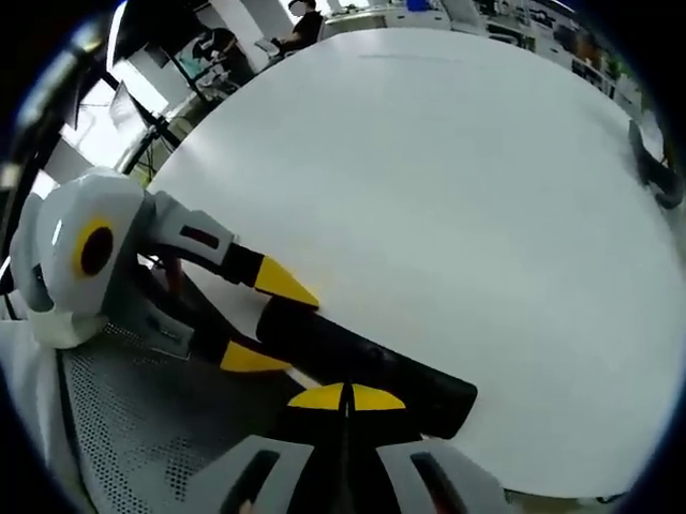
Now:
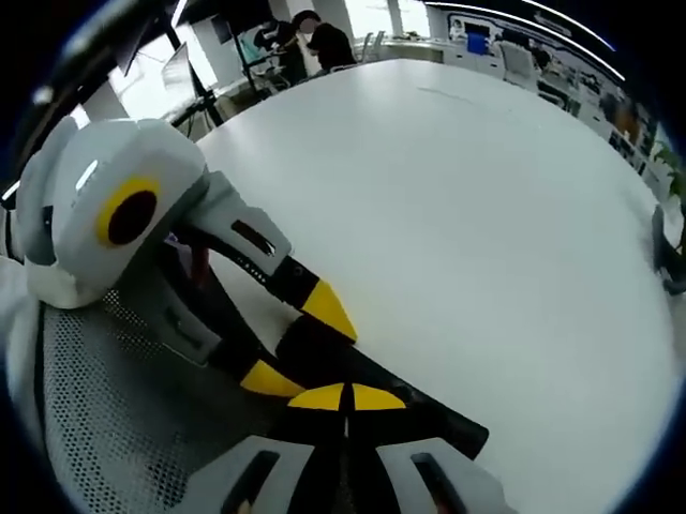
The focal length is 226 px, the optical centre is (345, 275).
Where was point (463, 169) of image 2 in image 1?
[416, 120]
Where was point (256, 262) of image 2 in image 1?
[207, 257]
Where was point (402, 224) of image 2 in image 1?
[361, 186]
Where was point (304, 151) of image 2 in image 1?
[258, 144]
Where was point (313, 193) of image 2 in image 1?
[272, 181]
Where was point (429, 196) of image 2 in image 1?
[384, 153]
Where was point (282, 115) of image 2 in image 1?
[233, 117]
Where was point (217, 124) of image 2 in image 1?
[175, 145]
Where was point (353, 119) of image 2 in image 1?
[300, 102]
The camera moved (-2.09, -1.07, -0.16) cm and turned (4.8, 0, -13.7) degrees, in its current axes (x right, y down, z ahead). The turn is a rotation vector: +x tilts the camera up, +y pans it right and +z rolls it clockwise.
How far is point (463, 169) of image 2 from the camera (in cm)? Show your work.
In image 1: (416, 120)
Lens distortion: too large to triangulate
Depth by eye: about 21.7 cm
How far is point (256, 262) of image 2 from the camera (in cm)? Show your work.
In image 1: (207, 257)
Lens distortion: too large to triangulate
Depth by eye: about 9.6 cm
